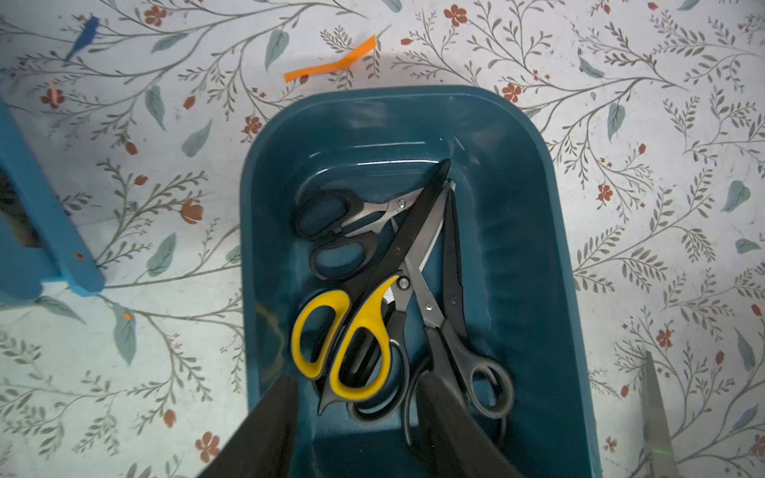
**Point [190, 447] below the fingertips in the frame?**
yes

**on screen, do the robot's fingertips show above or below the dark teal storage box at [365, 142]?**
below

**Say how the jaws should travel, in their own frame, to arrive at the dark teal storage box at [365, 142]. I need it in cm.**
0 cm to the left, then 6 cm up, then 14 cm forward

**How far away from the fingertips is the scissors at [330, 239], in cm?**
12 cm

